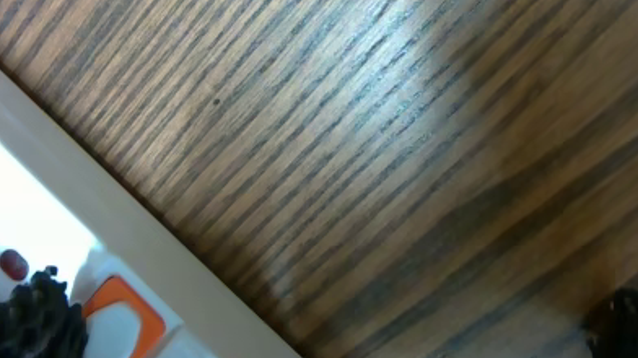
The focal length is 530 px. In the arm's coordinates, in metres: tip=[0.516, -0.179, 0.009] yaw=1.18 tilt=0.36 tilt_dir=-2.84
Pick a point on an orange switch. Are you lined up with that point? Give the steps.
Orange switch: pixel (114, 293)
Spot straight below the gripper: (369, 271)
Offset right in the image ≈ -0.048 m
Offset up in the image ≈ -0.001 m
Image right, in the arm's axes = (cos(yaw), sin(yaw)) = (cos(1.18), sin(1.18)) = (0.381, 0.925)
Image up, in the arm's axes = (-sin(yaw), cos(yaw)) = (-0.925, 0.381)
Move = offset right · image right + offset up · image up = -0.048 · (0.381, 0.925) + (-0.001) · (-0.925, 0.381) = (-0.017, -0.045) m
New position = tip + move = (0.516, -0.179) + (-0.017, -0.045) = (0.499, -0.224) m
Length of the move = √((-0.017)² + (-0.045)²) = 0.048 m
Lined up (within 0.02 m)? 0.048 ≥ 0.02, so no
